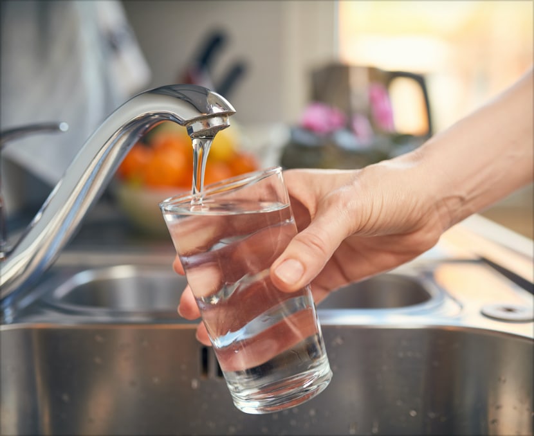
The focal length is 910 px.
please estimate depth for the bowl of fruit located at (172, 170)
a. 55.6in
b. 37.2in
a
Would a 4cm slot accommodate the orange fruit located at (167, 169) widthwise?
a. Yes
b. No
b
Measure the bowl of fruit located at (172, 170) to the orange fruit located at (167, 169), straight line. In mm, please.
8mm.
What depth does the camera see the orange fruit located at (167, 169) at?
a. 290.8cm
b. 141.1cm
b
